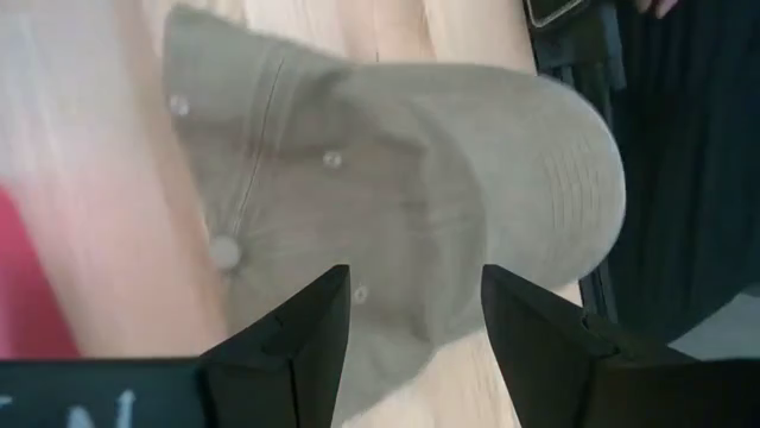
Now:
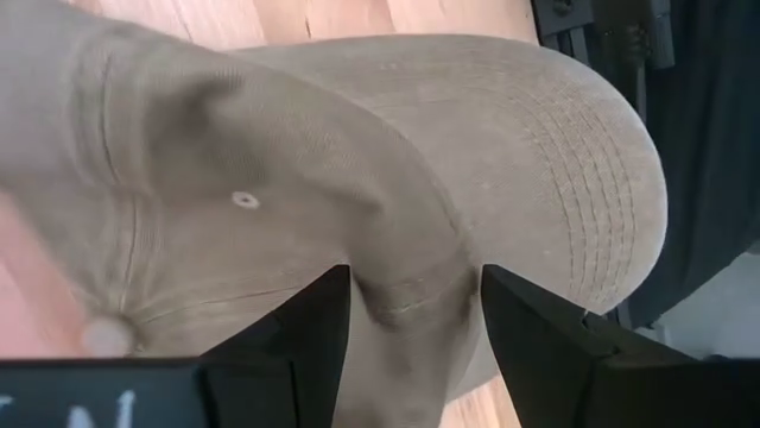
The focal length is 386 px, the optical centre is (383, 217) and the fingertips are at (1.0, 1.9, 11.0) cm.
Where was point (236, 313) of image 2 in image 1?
[309, 246]
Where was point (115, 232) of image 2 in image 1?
[241, 175]
